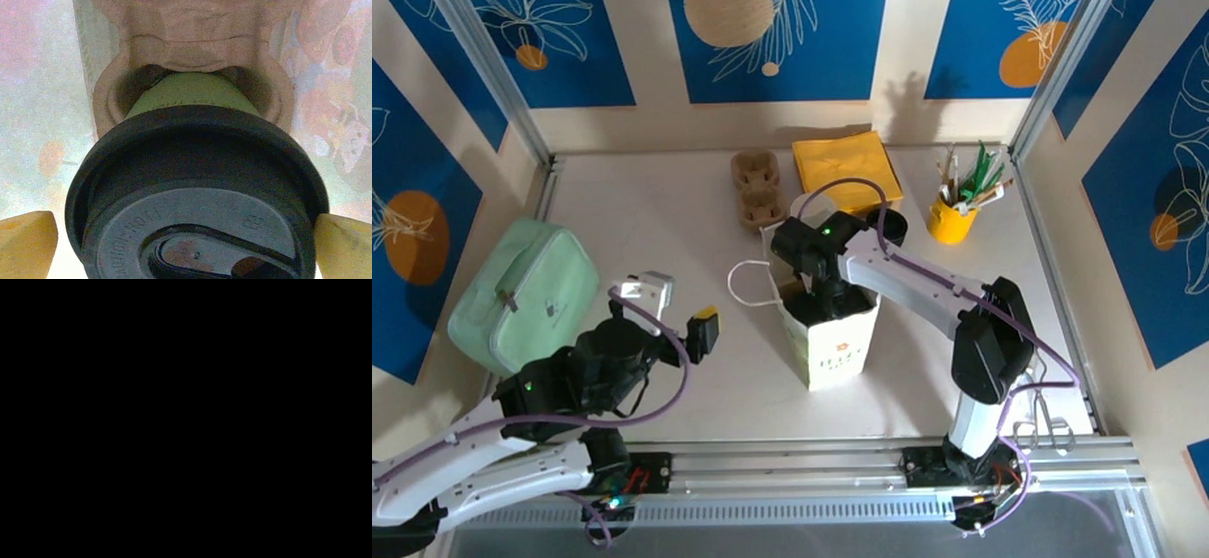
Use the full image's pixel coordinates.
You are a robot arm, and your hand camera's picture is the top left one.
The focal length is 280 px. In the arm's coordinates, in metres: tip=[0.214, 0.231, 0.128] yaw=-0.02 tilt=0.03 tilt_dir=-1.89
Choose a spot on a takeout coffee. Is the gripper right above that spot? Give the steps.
Takeout coffee: pixel (195, 198)
Going straight down, the gripper lands at: (186, 226)
Error right in the image ≈ 0.002 m
Error up in the image ≈ 0.023 m
Image right, in the arm's axes = (cos(yaw), sin(yaw)) = (cos(-0.02), sin(-0.02)) = (1.000, -0.020)
Image up, in the arm's axes = (-sin(yaw), cos(yaw)) = (0.020, 1.000)
Move = error right × image right + error up × image up = 0.002 × (1.000, -0.020) + 0.023 × (0.020, 1.000) = (0.002, 0.023) m
Target = tip + move = (0.214, 0.231) + (0.002, 0.023) = (0.216, 0.254) m
Length of the move = √(0.002² + 0.023²) = 0.023 m
Lined up (within 0.02 m)? 0.023 ≥ 0.02, so no
